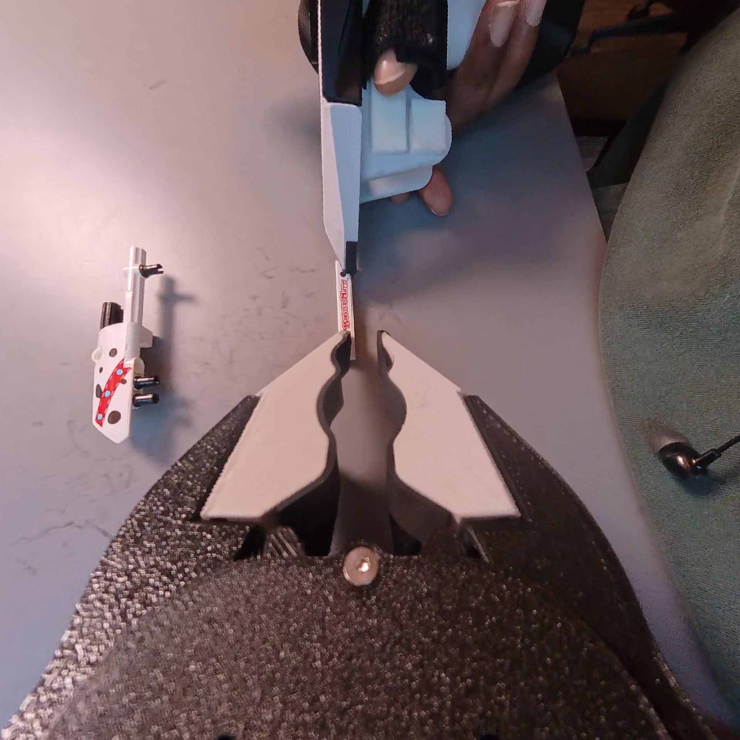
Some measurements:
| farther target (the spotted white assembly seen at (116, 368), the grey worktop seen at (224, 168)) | The grey worktop |
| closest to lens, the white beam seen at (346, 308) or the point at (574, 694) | The point at (574, 694) |
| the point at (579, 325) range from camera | 17.1 centimeters |
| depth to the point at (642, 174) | 16.0 centimeters |
